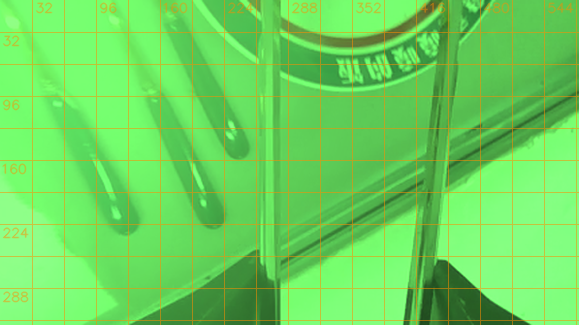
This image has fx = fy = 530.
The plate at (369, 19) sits 19.1 cm from the gripper's fingertips.
